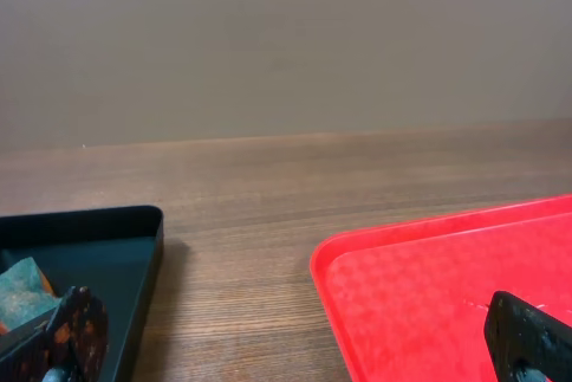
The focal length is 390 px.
Measured sideways from the fingers, the position of the sponge at pixel 5,300 is 223 mm to the left.
The separation between the fingertips and the black tray at pixel 95,248 measures 346 mm.
To be level with the sponge at pixel 5,300, the gripper must still advance 149 mm.
